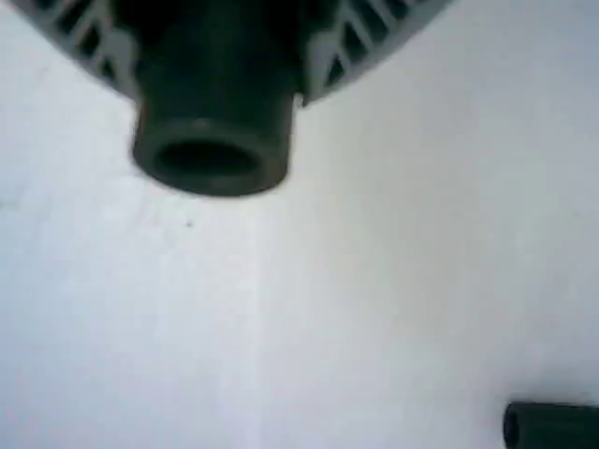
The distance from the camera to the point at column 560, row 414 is 23 cm.
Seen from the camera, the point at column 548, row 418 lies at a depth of 23 cm.
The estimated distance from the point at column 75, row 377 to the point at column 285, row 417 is 13 cm.
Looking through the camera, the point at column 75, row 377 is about 26 cm away.
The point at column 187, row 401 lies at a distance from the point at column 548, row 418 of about 20 cm.
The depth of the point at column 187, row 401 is 25 cm.
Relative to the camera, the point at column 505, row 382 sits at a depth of 25 cm.
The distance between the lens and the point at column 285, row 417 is 25 cm.
